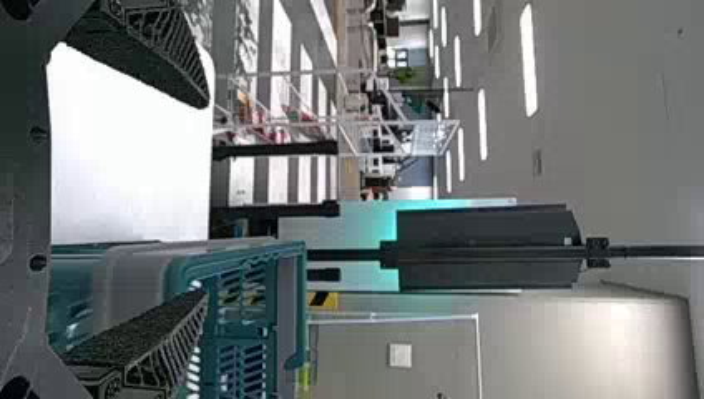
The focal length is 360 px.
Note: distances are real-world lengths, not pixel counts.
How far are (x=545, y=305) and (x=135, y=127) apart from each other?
220.2cm

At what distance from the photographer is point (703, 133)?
1932mm

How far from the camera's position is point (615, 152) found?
2.65m

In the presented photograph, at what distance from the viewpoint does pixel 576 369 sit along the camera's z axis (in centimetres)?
198.9

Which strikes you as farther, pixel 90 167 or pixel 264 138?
pixel 264 138

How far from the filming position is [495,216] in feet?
4.91

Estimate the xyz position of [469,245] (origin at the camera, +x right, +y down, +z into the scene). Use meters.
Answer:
(0.456, 0.184, 1.404)

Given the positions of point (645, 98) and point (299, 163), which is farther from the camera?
point (299, 163)

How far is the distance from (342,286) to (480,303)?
824 mm

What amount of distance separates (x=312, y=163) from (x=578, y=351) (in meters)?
3.84

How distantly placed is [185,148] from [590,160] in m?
3.24

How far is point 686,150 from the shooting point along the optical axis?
6.659 ft

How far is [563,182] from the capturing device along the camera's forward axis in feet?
10.97

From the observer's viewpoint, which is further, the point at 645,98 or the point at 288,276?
the point at 645,98

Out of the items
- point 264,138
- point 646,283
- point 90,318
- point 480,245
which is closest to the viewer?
point 90,318

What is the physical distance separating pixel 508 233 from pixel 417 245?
0.36 metres

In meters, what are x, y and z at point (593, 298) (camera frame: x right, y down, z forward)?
(1.375, 0.571, 2.029)

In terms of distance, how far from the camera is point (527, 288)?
1.49 m

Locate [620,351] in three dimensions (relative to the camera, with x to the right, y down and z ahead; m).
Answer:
(1.484, 0.850, 1.970)

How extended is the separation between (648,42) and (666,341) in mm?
1885

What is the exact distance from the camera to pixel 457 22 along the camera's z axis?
631.2 cm

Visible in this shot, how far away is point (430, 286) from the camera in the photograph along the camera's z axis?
1528 millimetres

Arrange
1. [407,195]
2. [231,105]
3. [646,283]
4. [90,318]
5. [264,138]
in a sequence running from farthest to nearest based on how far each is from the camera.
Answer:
[407,195] → [646,283] → [264,138] → [231,105] → [90,318]
